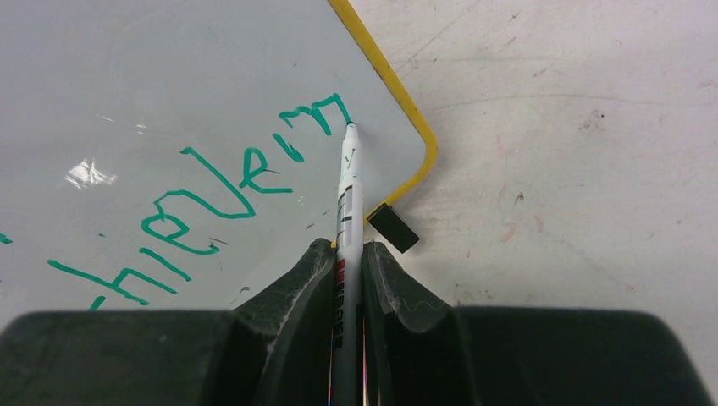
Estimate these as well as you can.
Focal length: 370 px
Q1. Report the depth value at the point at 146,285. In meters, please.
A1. I'd say 0.179 m.

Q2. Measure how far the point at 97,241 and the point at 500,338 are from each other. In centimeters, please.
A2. Somewhere around 16.2 cm.

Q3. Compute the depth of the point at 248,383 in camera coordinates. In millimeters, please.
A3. Approximately 39 mm.

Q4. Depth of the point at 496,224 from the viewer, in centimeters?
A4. About 20.2 cm from the camera.

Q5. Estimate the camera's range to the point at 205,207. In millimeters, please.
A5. It's 154 mm away.

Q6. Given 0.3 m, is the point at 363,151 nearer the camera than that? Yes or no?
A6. Yes.

